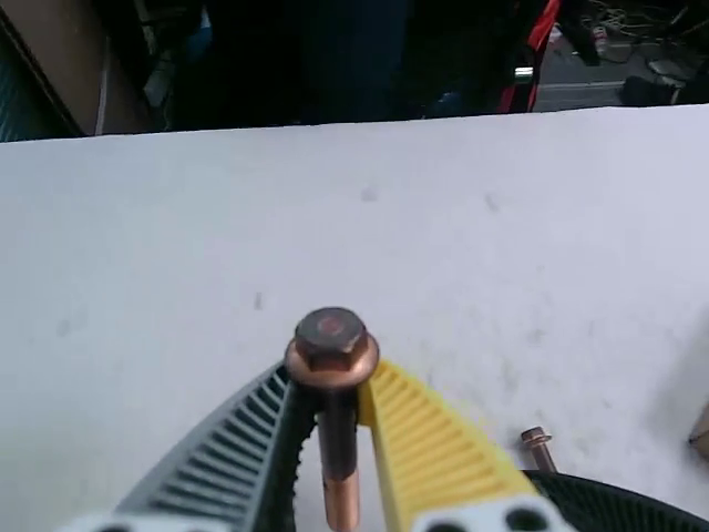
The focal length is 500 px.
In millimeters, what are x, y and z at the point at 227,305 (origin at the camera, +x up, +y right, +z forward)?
(-28, -98, 380)

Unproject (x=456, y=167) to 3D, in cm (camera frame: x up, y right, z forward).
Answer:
(9.4, 9.4, 46.5)

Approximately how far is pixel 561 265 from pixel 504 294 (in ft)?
0.180

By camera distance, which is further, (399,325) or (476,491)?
(399,325)

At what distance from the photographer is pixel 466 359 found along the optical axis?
352 mm

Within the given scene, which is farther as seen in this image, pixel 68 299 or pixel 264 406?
pixel 68 299

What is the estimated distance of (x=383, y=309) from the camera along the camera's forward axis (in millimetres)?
376

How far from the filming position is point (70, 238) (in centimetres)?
42.0

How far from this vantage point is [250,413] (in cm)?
10.1

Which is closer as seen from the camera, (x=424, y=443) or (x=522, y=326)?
(x=424, y=443)

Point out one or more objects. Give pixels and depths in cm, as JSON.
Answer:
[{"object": "copper bolt", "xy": [334, 377], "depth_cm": 11.2}]

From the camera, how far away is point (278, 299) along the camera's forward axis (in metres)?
0.383

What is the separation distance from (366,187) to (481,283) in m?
0.139

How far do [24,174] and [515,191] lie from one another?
45.1 centimetres

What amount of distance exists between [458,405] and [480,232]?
15.3 centimetres

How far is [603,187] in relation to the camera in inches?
17.53

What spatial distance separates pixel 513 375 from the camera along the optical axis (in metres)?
0.344

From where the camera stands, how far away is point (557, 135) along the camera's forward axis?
1.604 feet
